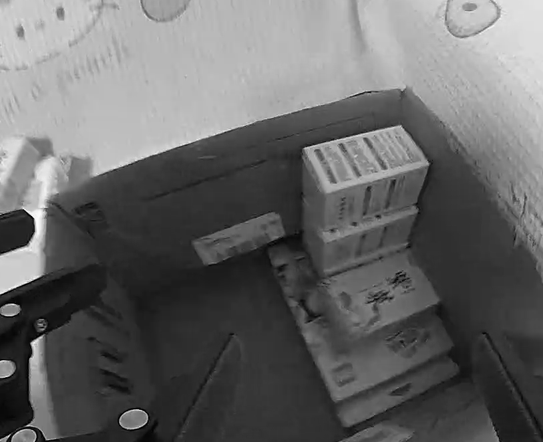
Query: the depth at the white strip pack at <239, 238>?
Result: From where the picture was taken, the white strip pack at <239, 238> is about 41.4 centimetres away.
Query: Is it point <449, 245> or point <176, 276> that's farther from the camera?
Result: Of the pair point <449, 245> and point <176, 276>, the one farther out is point <176, 276>.
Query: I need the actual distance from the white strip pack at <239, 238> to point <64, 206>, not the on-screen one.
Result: A string stretched from the white strip pack at <239, 238> to point <64, 206> would measure 18.0 centimetres.
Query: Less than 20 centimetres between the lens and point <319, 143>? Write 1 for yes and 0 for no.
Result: 0
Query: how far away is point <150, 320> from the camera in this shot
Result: The depth of point <150, 320> is 42.8 centimetres.
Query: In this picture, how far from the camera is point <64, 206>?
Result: Point <64, 206> is at a depth of 30.0 centimetres.
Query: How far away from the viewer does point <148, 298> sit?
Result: Looking through the camera, point <148, 298> is about 44.0 centimetres away.
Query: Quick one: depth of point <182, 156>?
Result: Point <182, 156> has a depth from the camera of 31.4 centimetres.
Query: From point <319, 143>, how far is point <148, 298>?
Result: Going straight from point <319, 143> to point <148, 298> covers 25.0 centimetres.
